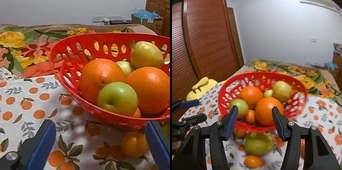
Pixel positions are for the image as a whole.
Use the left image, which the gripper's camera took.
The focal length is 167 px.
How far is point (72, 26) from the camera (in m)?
1.319
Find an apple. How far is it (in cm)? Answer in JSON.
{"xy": [116, 98], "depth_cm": 19.5}
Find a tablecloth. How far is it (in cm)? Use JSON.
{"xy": [37, 116], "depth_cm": 26.8}
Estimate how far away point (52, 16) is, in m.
1.957
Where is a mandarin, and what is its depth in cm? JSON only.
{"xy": [134, 144], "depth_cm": 20.3}
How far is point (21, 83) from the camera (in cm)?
33.3
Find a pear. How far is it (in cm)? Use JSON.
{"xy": [146, 55], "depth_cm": 28.6}
